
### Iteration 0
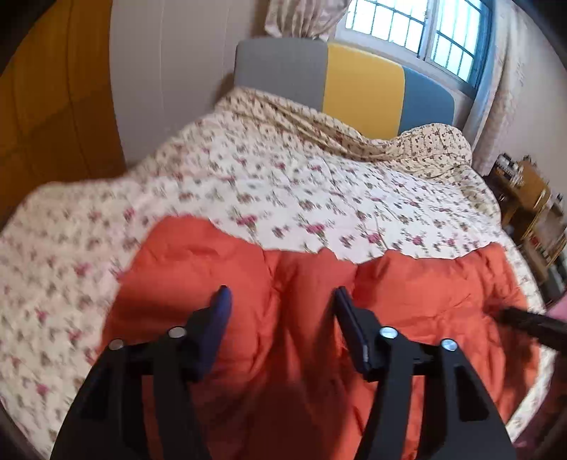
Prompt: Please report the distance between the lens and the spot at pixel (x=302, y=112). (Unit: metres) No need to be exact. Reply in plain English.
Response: It's 0.76 m away.


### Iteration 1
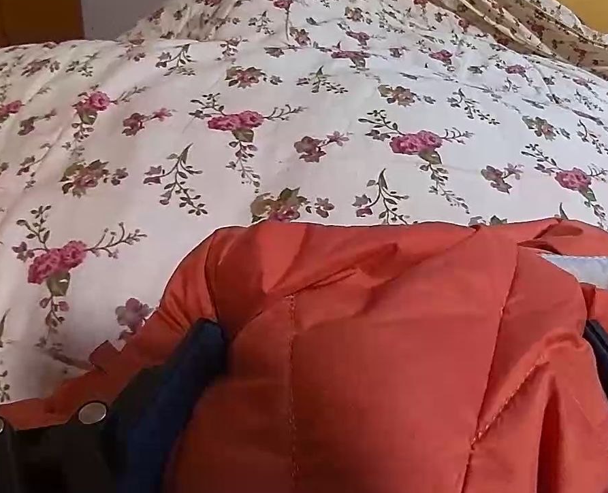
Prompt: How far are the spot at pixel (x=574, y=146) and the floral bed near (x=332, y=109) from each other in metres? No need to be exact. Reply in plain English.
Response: That's roughly 0.17 m.


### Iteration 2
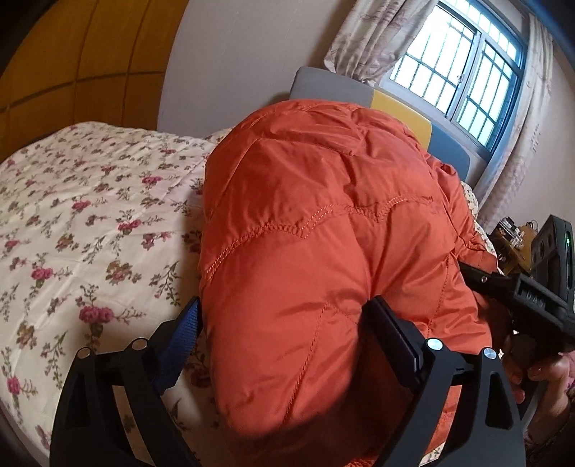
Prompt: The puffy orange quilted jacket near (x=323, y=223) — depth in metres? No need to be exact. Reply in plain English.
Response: The camera is 0.11 m from the puffy orange quilted jacket near (x=323, y=223).

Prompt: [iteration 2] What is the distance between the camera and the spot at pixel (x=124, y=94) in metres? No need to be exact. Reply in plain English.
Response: Maybe 0.79 m.

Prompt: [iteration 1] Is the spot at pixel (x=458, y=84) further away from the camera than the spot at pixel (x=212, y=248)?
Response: Yes.

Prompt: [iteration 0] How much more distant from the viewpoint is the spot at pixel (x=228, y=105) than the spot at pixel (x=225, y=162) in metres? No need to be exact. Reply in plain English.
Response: It's 0.24 m deeper.

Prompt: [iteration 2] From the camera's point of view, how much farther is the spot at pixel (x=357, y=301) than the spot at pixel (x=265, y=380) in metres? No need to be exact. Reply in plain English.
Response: Roughly 0.03 m.

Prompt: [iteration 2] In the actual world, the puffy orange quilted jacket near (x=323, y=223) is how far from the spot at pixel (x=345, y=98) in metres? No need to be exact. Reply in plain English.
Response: roughly 1.04 m

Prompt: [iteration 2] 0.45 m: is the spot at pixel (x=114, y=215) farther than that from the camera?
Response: No.

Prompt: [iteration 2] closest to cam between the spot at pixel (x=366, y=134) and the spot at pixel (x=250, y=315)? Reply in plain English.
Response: the spot at pixel (x=250, y=315)

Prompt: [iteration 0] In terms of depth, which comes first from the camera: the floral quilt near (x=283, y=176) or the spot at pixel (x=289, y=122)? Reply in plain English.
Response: The floral quilt near (x=283, y=176), by the look of it.

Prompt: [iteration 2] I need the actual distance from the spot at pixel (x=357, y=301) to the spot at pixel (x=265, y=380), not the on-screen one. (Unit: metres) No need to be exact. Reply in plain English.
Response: They're about 0.06 m apart.

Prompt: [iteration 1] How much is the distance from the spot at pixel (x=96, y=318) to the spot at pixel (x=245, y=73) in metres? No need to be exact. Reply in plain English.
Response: I get 0.19 m.

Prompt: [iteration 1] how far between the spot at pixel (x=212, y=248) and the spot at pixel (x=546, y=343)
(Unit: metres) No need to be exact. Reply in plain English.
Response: Best guess: 0.10 m.

